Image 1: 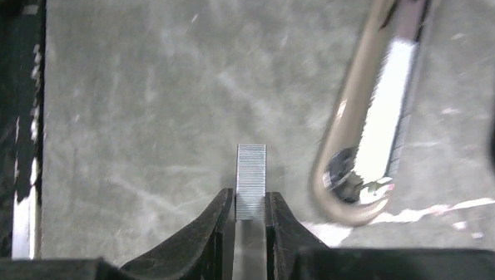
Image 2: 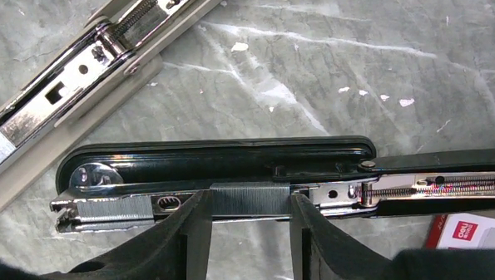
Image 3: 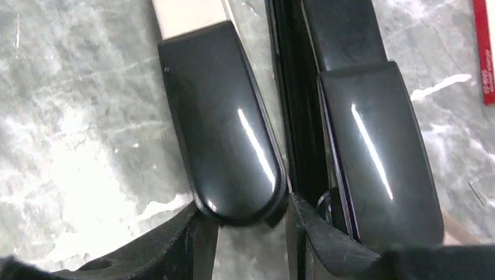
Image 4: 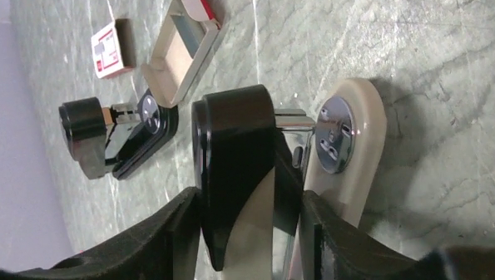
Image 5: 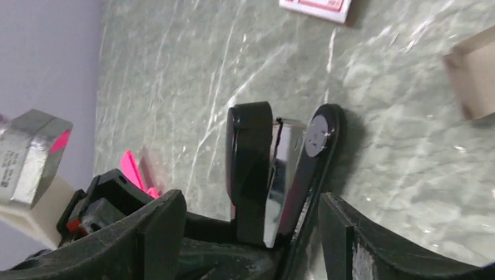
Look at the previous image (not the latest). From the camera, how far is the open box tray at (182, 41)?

The open box tray at (182, 41) lies at roughly 23.3 cm from the camera.

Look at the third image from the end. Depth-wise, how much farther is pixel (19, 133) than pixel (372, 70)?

Taking pixel (372, 70) as the reference, pixel (19, 133) is farther away by 6.6 cm.

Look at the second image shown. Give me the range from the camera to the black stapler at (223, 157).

Seen from the camera, the black stapler at (223, 157) lies at a depth of 17.3 cm.

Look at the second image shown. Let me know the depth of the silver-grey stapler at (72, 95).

From the lens, the silver-grey stapler at (72, 95) is about 15.2 cm away.

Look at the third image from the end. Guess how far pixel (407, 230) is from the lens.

The distance from the camera to pixel (407, 230) is 9.4 cm.

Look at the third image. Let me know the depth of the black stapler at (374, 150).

Seen from the camera, the black stapler at (374, 150) lies at a depth of 10.0 cm.

